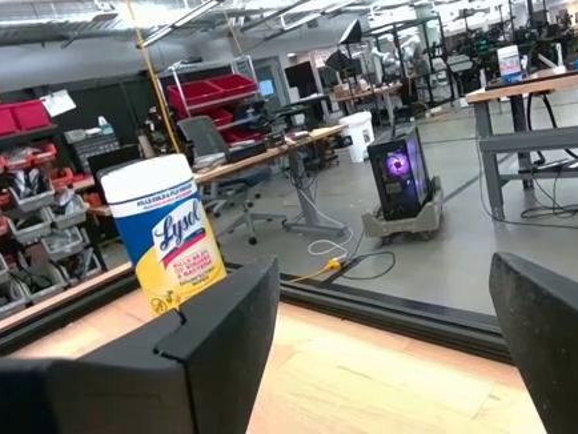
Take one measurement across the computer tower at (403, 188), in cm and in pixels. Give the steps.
Physical size ≈ 47.9 cm
Edge pixels: (392, 140), (411, 218)
Size in the image = √((411 - 392)² + (218 - 140)²) = 80 px
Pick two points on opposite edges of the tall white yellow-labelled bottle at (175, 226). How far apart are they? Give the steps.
Physical size ≈ 9.7 cm
Edge pixels: (126, 246), (204, 215)
Size in the image = √((204 - 126)² + (246 - 215)²) = 84 px
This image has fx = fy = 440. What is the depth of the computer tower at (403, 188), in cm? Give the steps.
Depth = focal length × physical size / size in the image = 440 × 47.9 / 80 = 263.4 cm
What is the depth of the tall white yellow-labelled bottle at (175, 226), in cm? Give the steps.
Depth = focal length × physical size / size in the image = 440 × 9.7 / 84 = 50.8 cm
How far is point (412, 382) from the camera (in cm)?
35.6
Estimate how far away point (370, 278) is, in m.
2.313
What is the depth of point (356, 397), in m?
0.356
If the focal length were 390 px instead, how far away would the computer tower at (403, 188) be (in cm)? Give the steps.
Depth = focal length × physical size / size in the image = 390 × 47.9 / 80 = 233.5 cm
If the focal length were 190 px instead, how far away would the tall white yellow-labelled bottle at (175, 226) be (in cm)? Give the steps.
Depth = focal length × physical size / size in the image = 190 × 9.7 / 84 = 21.9 cm
